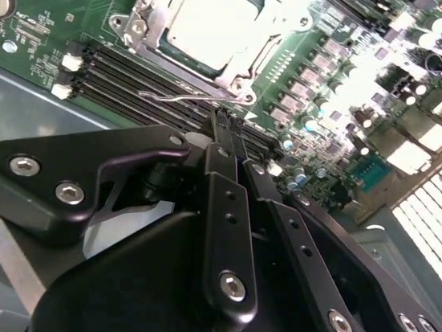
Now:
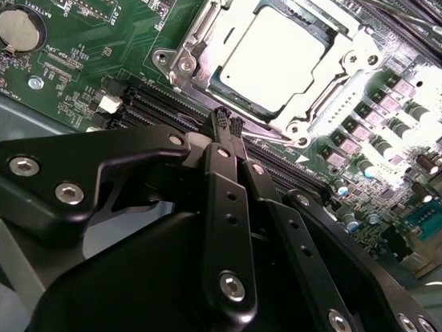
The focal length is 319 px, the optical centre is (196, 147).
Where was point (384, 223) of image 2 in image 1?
[332, 178]
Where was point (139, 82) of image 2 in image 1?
[99, 44]
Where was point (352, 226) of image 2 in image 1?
[300, 178]
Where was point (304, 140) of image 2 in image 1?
[250, 97]
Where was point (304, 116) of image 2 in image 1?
[247, 74]
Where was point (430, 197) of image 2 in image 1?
[367, 150]
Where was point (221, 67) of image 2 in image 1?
[168, 29]
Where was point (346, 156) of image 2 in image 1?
[289, 111]
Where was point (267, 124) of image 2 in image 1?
[214, 81]
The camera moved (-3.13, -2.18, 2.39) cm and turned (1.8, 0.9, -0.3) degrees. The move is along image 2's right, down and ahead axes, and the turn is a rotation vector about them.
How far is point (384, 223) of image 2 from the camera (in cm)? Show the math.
In image 1: (332, 178)
Lens distortion: small
With the camera's turn undone = (332, 178) rotated by (-1.8, -0.9, 0.3) degrees = (326, 189)
Shift in x = 326 - 384 = -58 px
Pixels from centre = 326 - 196 = 130 px
Depth = (focal length · move right - pixels from centre · move ahead) / shift = (319 · (-3.13) - 130 · 2.39) / (-58) = (-998.47 - 310.7) / (-58) = -1309.17 / (-58) = 22.6 cm
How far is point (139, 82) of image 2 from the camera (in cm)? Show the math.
In image 1: (99, 44)
Lens distortion: small
With the camera's turn undone = (99, 44) rotated by (-1.8, -0.9, 0.3) degrees = (95, 54)
Shift in x = 95 - 139 = -44 px
Pixels from centre = 95 - 196 = -101 px
Depth = (focal length · move right - pixels from centre · move ahead) / shift = (319 · (-3.13) - (-101) · 2.39) / (-44) = (-998.47 - (-241.39)) / (-44) = -757.08 / (-44) = 17.2 cm
